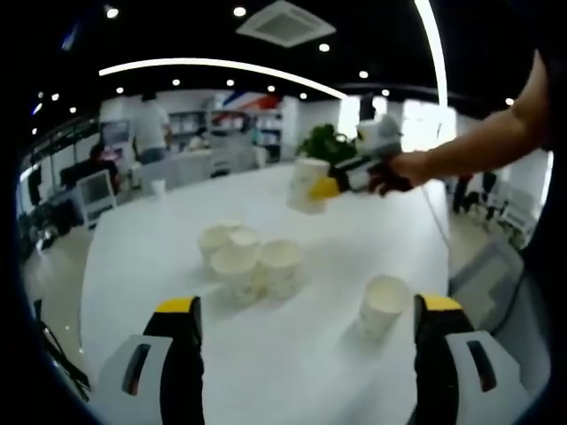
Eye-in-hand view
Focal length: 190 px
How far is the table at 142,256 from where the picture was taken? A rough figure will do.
The camera is separated from the table at 142,256 by 35 cm.
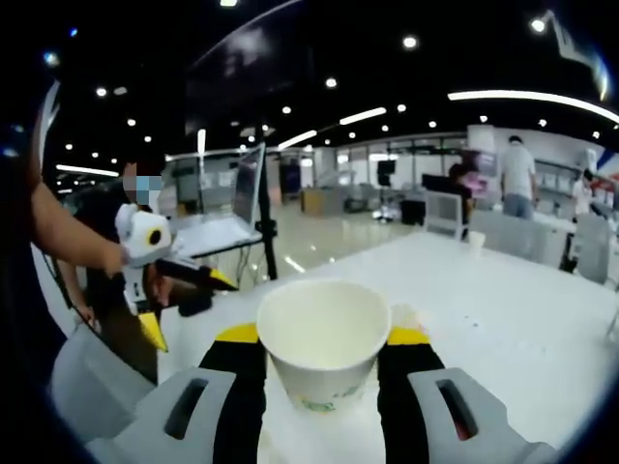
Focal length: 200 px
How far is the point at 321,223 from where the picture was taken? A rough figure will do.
The camera is separated from the point at 321,223 by 463 cm.
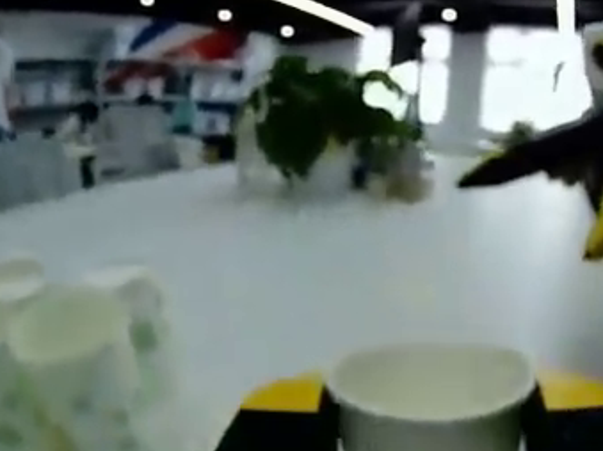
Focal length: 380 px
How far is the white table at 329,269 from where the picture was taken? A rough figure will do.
The camera is separated from the white table at 329,269 by 44 cm.
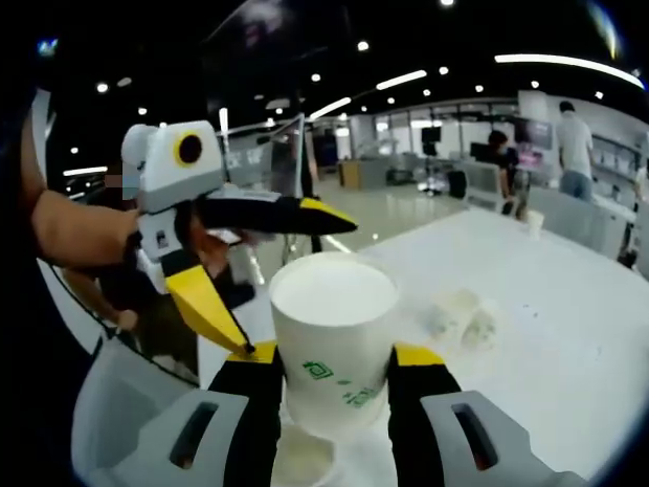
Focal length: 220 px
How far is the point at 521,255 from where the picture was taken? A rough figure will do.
The camera is separated from the point at 521,255 by 47 cm.
